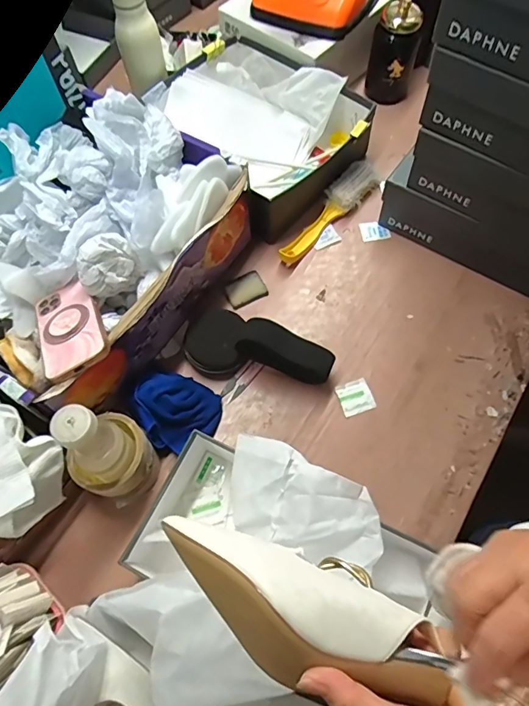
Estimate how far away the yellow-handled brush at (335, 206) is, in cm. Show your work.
Opposite edges: (279, 258), (373, 167)
Real size across the view ~ 20.6 cm
Size in the image = sqrt((373 - 279)**2 + (258 - 167)**2) = 131 px
Focal length ~ 480 px
Depth = focal length * real size / size in the image = 480 * 20.6 / 131 = 75.5 cm
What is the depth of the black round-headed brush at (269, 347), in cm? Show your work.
Opposite edges: (185, 335), (331, 370)
Real size across the view ~ 20.0 cm
Size in the image = sqrt((331 - 185)**2 + (370 - 335)**2) = 150 px
Depth = focal length * real size / size in the image = 480 * 20.0 / 150 = 64.0 cm
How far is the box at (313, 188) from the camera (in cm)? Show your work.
Opposite edges: (227, 39), (322, 196)
Real size across the view ~ 30.4 cm
Size in the image = sqrt((322 - 227)**2 + (196 - 39)**2) = 184 px
Depth = focal length * real size / size in the image = 480 * 30.4 / 184 = 79.3 cm
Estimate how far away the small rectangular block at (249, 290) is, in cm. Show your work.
Opposite edges: (226, 298), (263, 281)
Real size across the view ~ 6.2 cm
Size in the image = sqrt((263 - 226)**2 + (298 - 281)**2) = 41 px
Depth = focal length * real size / size in the image = 480 * 6.2 / 41 = 72.6 cm
